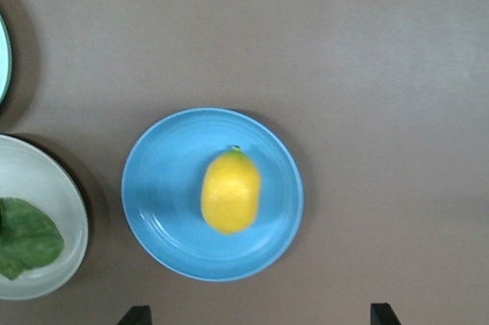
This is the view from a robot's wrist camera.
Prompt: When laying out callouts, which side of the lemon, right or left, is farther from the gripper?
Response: left

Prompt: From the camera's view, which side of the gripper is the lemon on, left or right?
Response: left

